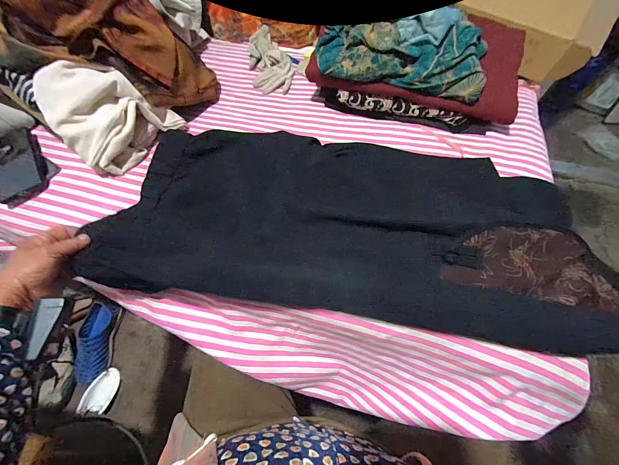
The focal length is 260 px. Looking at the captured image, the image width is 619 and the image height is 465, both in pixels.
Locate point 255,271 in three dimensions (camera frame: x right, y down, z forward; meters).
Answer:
(-0.088, 0.064, 0.436)

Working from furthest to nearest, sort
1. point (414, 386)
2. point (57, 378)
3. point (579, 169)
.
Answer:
point (579, 169), point (57, 378), point (414, 386)

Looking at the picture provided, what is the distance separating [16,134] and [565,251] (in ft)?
3.25

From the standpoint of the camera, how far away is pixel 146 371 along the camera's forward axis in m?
0.83

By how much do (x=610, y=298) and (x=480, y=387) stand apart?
0.23 m

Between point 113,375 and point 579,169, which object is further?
point 579,169

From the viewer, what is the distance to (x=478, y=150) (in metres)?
0.50

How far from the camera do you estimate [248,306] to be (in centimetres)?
43.7

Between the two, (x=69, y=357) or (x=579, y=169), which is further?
(x=579, y=169)

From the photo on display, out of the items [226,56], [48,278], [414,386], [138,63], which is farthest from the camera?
[226,56]

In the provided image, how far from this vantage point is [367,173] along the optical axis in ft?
1.49

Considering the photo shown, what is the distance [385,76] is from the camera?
0.49 meters

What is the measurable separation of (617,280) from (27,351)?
2.558 feet

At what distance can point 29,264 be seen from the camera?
13.12 inches

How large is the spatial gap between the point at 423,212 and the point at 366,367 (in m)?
0.26

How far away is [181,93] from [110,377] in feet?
2.80

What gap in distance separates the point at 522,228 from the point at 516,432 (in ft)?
0.93

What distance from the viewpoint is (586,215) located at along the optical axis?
3.814 ft

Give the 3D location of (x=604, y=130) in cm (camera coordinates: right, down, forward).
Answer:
(169.1, -58.7, 151.4)

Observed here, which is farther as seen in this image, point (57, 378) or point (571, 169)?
point (571, 169)

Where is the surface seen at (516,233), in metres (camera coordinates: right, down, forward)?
(0.297, 0.001, 0.379)

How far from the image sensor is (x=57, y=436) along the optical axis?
720 millimetres

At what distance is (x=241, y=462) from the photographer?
8.79 inches
